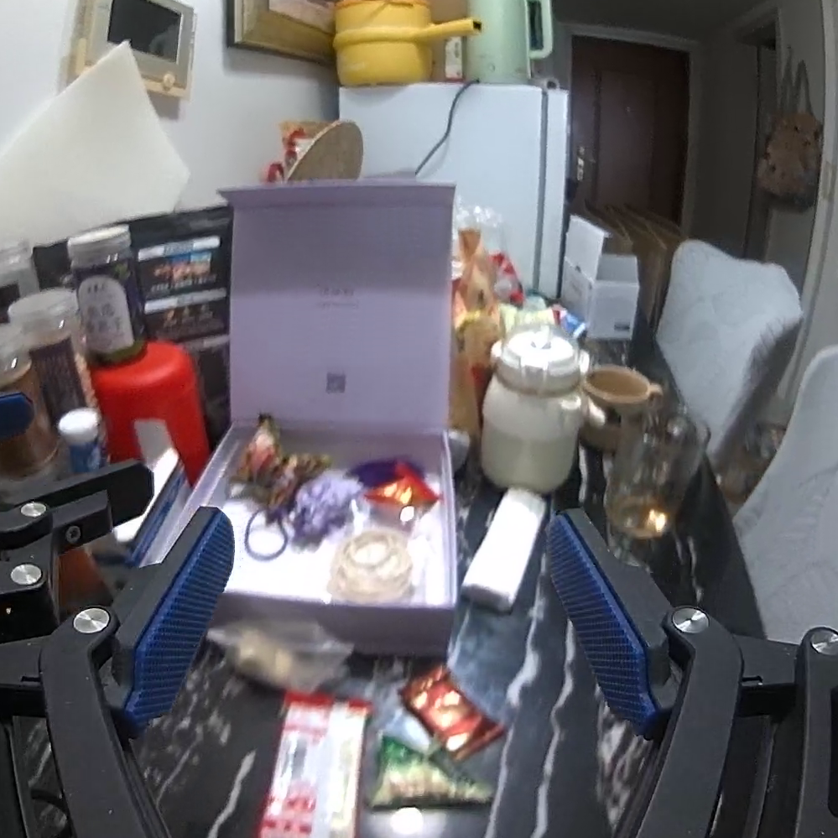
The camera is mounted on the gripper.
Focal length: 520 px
[request] I'm curious how long the white jar is. Round it. Reply in plain English.
[reply] The physical length of the white jar comes to roughly 6 in.
[request] Would you mind estimating how wide the white jar is? Round it. Reply in plain English.
[reply] The real width of the white jar is roughly 4 in.
[request] Estimate the true distance between the green packet at 408,779 and the white jar at 534,401. Round it. Reply in plain English.
[reply] A straight line from the green packet at 408,779 to the white jar at 534,401 would be 13 in long.
